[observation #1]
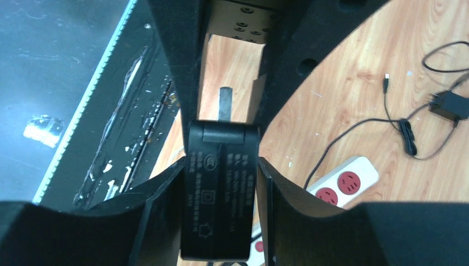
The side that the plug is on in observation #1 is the right.
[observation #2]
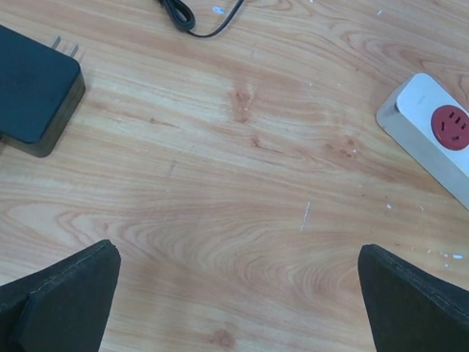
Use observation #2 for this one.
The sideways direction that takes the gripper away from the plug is right.
